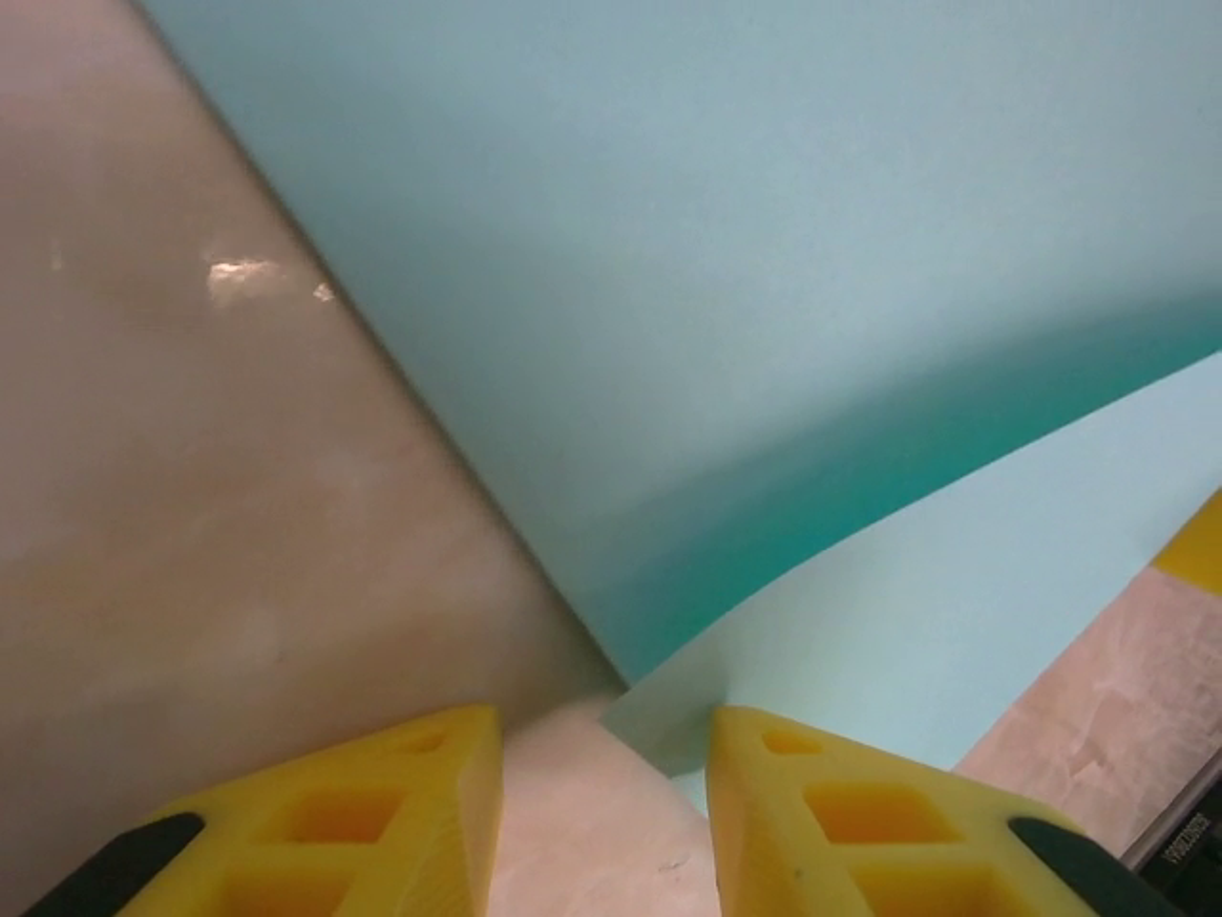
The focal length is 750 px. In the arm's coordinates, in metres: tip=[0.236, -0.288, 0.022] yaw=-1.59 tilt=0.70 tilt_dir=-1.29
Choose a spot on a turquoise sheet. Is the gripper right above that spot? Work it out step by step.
Turquoise sheet: pixel (728, 276)
Spot straight below the gripper: (561, 706)
Gap right in the picture ≈ 0.022 m
Gap up in the picture ≈ 0.055 m
Picture right, in the arm's axes = (cos(yaw), sin(yaw)) = (cos(-1.59), sin(-1.59)) = (-0.019, -1.000)
Picture up, in the arm's axes = (-sin(yaw), cos(yaw)) = (1.000, -0.019)
Move = gap right × picture right + gap up × picture up = 0.022 × (-0.019, -1.000) + 0.055 × (1.000, -0.019) = (0.055, -0.023) m
Target = tip + move = (0.236, -0.288) + (0.055, -0.023) = (0.291, -0.311) m
Length of the move = √(0.055² + (-0.023)²) = 0.060 m
Lined up (within 0.02 m)? 0.060 ≥ 0.02, so no
